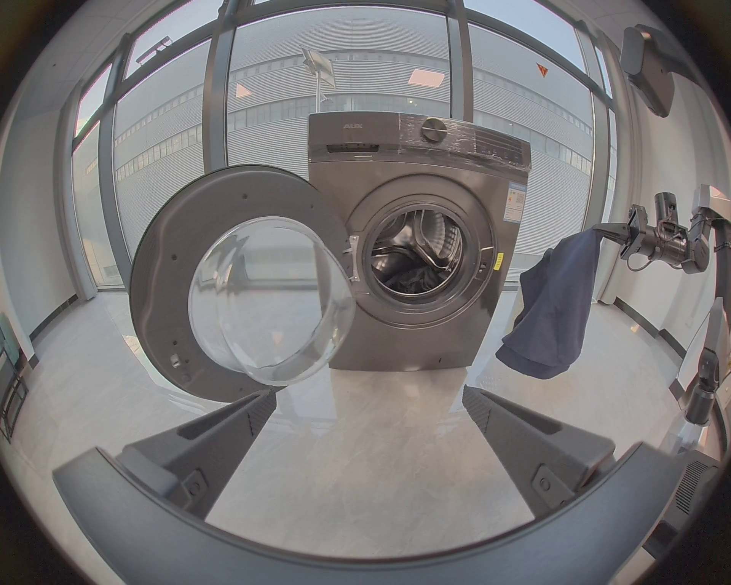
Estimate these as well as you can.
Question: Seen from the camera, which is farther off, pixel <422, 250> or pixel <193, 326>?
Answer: pixel <422, 250>

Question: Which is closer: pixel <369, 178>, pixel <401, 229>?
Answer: pixel <369, 178>

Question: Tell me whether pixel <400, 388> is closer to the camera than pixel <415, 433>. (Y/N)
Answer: N

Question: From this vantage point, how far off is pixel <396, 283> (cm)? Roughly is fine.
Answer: 70 centimetres

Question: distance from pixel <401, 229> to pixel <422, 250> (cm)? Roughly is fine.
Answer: 13 centimetres

